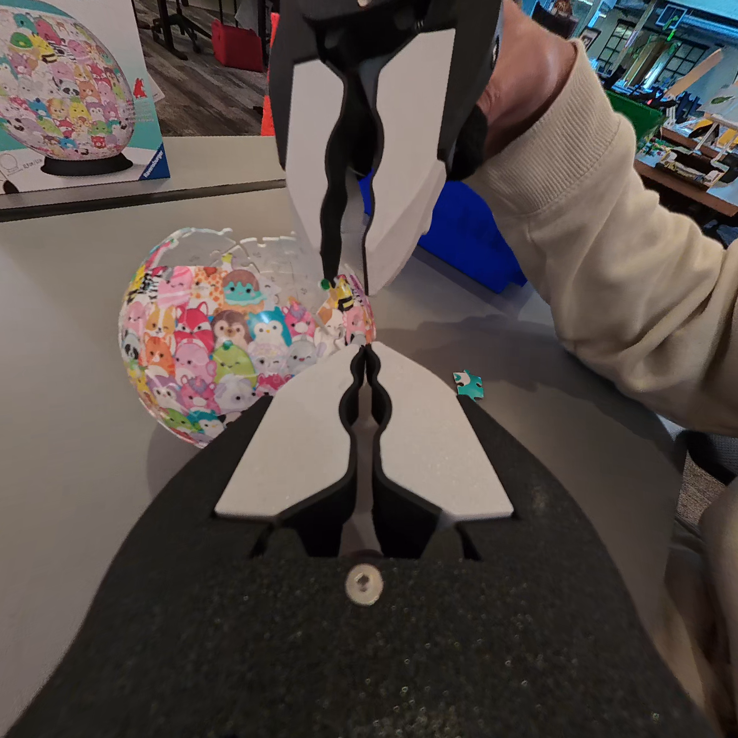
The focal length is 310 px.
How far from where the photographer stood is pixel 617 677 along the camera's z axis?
0.132ft

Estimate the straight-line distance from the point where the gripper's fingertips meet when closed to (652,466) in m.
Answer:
0.315

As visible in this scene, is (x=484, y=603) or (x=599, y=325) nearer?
(x=484, y=603)

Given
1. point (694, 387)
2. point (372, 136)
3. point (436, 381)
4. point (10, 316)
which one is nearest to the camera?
point (436, 381)

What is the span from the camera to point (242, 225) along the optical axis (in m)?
0.367

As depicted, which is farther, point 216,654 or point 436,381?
point 436,381

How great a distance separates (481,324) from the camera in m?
0.359

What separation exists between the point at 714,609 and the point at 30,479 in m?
0.454

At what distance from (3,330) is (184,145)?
389mm

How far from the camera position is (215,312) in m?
0.117

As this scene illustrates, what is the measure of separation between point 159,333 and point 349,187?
0.382 feet

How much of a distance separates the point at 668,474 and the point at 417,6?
1.256 feet

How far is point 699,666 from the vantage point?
0.667 ft

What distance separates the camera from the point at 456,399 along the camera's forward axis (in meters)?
0.093

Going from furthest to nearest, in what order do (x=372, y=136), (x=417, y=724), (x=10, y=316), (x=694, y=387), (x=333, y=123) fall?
(x=694, y=387) > (x=10, y=316) > (x=372, y=136) > (x=333, y=123) > (x=417, y=724)

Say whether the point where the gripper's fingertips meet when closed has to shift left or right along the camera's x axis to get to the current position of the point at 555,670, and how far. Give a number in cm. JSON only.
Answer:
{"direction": "right", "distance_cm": 2.6}

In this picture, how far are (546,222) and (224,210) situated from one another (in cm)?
35.4

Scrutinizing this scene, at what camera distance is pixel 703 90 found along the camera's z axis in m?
2.865

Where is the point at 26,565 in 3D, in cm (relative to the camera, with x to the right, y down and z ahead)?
(-16.5, 9.5, 14.9)

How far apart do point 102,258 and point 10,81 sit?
15.8 cm

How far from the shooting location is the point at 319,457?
0.075 meters

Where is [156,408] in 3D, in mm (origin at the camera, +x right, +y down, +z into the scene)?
(-91, 17, 133)

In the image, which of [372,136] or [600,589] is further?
[372,136]

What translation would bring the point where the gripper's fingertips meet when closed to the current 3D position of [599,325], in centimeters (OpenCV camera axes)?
(20.2, -2.8, 12.8)

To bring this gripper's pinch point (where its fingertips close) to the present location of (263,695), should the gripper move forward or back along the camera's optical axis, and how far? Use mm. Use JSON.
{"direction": "back", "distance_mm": 105}

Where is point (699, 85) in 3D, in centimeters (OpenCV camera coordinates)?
(309.1, -265.6, 289.7)

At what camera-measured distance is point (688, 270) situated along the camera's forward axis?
0.240 meters
